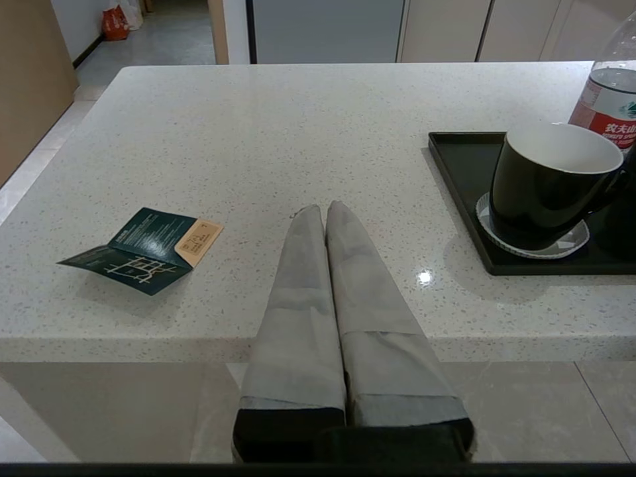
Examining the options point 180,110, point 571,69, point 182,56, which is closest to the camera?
point 180,110

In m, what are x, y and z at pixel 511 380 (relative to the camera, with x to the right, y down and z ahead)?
(0.550, 0.405, 1.264)

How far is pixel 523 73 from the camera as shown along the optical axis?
30.64 inches

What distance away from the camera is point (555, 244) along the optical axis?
0.412 meters

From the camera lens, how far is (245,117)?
62.8 cm

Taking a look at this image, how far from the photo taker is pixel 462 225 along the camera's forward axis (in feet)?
1.504

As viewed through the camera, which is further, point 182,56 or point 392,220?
point 182,56

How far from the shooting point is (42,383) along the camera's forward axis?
40.0 centimetres

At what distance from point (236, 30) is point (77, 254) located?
5.892 ft

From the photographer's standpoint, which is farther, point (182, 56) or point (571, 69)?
point (182, 56)

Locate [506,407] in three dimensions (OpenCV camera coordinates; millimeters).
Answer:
(513, 463, 1211)

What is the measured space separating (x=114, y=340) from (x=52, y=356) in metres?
0.062

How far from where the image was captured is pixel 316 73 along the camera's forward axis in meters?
0.768

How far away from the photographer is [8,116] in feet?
6.598

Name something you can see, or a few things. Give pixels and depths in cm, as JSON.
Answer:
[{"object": "tray", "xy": [460, 178], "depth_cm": 51.5}]

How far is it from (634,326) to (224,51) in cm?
220.2

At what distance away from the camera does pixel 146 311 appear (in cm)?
35.5

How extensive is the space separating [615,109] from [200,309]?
0.430m
